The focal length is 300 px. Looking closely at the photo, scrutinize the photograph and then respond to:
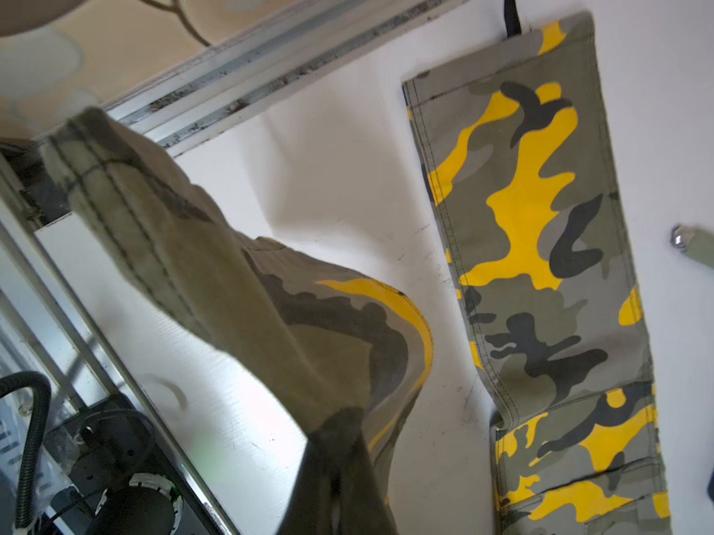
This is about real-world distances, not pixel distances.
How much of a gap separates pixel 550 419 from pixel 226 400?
0.344 m

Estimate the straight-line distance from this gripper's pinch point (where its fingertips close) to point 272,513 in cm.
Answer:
28.8

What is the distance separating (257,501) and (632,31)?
55.4 cm

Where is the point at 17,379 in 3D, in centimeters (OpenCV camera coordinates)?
(-23.3, 7.1, 18.7)

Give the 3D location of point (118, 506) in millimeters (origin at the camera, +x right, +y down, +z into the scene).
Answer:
(-213, 199, 250)

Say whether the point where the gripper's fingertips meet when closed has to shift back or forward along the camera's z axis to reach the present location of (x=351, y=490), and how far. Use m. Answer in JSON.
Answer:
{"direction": "back", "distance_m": 0.029}

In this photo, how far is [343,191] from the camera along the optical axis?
0.868 ft

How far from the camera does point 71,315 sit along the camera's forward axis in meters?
0.231

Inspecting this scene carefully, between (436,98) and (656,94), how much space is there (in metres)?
0.227

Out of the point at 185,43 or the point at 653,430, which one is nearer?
the point at 185,43

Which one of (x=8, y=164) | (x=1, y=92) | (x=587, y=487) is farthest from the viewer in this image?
(x=587, y=487)

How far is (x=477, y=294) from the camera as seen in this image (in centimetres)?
30.5

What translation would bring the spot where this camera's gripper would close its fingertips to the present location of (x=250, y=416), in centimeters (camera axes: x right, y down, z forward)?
(-9.5, 8.2, 18.5)

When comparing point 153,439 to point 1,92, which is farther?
point 153,439

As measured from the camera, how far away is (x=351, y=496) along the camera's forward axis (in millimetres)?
63

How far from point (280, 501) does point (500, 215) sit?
0.344m

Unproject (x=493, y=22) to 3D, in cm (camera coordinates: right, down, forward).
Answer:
(11.7, -19.9, 26.9)

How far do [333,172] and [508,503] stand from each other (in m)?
0.388

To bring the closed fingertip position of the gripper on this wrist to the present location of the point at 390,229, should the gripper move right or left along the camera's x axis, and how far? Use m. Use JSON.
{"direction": "right", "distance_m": 0.038}

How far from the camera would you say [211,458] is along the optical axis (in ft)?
0.911

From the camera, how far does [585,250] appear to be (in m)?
0.321

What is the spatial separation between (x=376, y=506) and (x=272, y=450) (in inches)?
10.73

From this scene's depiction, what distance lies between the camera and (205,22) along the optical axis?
0.233 m

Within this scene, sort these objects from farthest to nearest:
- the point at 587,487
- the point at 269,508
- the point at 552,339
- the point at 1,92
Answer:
the point at 587,487
the point at 552,339
the point at 269,508
the point at 1,92

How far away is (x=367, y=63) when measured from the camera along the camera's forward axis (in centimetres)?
25.2

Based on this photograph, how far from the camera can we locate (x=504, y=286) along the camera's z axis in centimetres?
30.9

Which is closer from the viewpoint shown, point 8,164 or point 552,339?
point 8,164
